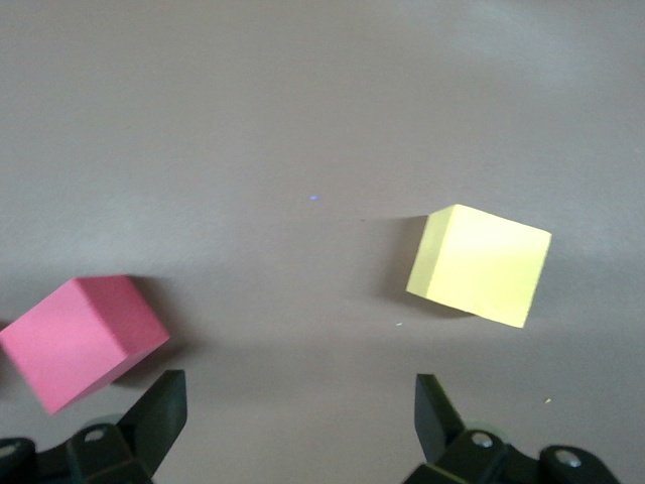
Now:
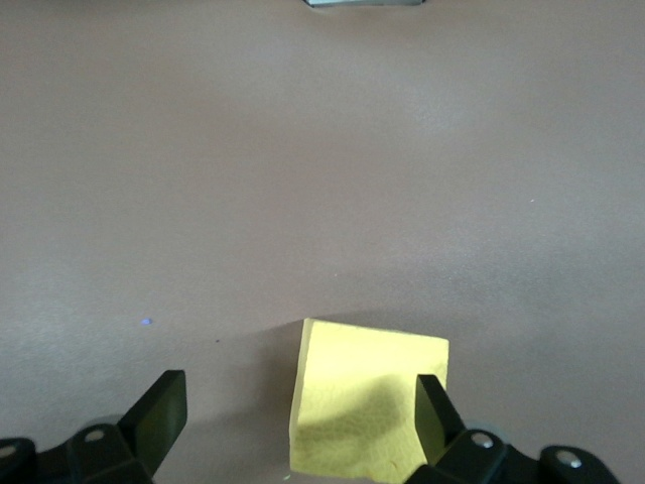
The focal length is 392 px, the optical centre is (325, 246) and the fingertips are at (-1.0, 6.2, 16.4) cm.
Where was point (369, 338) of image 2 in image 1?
[493, 225]
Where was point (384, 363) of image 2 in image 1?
[499, 251]
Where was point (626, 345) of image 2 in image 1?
out of view
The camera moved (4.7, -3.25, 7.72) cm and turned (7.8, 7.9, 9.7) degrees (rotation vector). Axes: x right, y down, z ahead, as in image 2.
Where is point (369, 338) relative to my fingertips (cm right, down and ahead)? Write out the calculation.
Same point in image 1: (493, 225)
Lens distortion: small
With the camera's turn undone = (493, 225) rotated by (-7.8, -7.9, -9.7) degrees = (431, 256)
Parallax in y = 256 - 338 = -82 px
Pixels from centre = 256 - 246 = 10 px
Depth = (focal length * move down - pixels from centre * move ahead) / parallax = (392 * (-3.25) - 10 * 7.72) / (-82) = (-1274 - 77.2) / (-82) = -1351.2 / (-82) = 16.5 cm
Right of the camera = (x - centre x) * depth / focal length = (369 - 325) * 16.5 / 392 = 1.9 cm
Down from the camera = (y - centre y) * depth / focal length = (338 - 246) * 16.5 / 392 = 3.9 cm
Offset = (right, down, depth) - fingertips = (1.9, 3.9, 16.5) - (-1.0, 6.2, 16.4) = (2.9, -2.3, 0.1) cm
Between the fingers? no
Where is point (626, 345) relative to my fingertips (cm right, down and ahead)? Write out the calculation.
Same point in image 1: out of view, so can't triangulate
Estimated depth ≈ 23.5 cm
Right of the camera ≈ 18.3 cm
Down from the camera ≈ 6.0 cm
Offset = (right, down, depth) - fingertips = (18.3, 6.0, 23.5) - (-1.0, 6.2, 16.4) = (19.3, -0.2, 7.1) cm
Between the fingers? no
